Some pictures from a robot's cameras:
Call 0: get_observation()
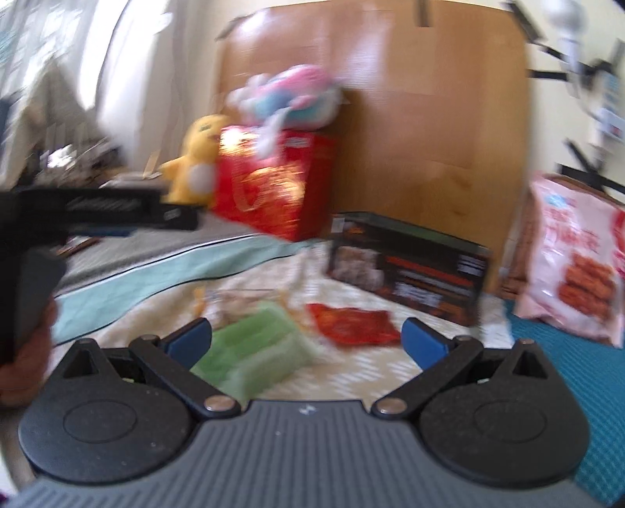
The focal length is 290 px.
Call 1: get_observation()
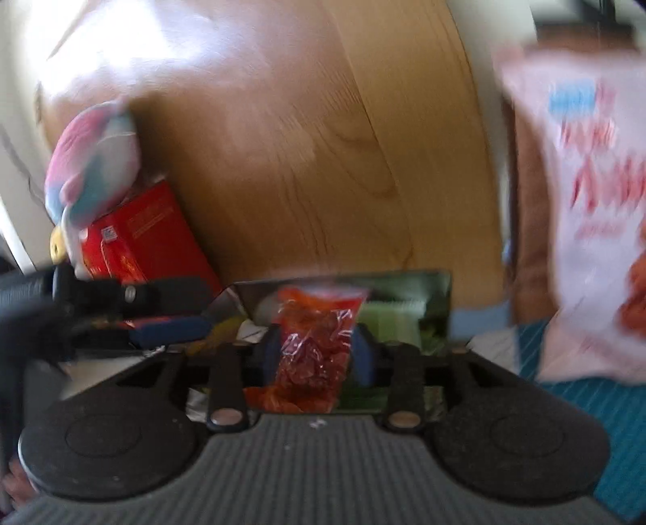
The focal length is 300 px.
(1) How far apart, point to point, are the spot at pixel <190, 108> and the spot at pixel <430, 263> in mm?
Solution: 306 millimetres
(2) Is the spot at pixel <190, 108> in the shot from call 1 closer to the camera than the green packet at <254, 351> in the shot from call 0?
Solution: no
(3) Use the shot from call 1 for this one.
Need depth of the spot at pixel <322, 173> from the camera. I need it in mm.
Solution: 269 millimetres
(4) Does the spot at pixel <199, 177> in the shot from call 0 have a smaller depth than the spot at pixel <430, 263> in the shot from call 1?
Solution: no
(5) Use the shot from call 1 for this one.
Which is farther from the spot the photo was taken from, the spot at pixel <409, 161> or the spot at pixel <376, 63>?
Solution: the spot at pixel <409, 161>
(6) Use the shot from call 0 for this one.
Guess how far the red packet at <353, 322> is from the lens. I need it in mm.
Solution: 256 millimetres
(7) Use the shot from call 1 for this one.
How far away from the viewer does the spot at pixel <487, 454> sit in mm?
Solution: 40 millimetres
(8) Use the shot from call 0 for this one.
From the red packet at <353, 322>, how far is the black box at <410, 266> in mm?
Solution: 106 millimetres
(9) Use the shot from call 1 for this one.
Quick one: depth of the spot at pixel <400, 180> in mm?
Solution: 247 millimetres
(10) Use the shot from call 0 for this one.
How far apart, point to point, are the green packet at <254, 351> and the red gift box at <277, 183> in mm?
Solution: 373 millimetres
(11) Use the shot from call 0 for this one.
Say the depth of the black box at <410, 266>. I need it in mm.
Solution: 314 millimetres
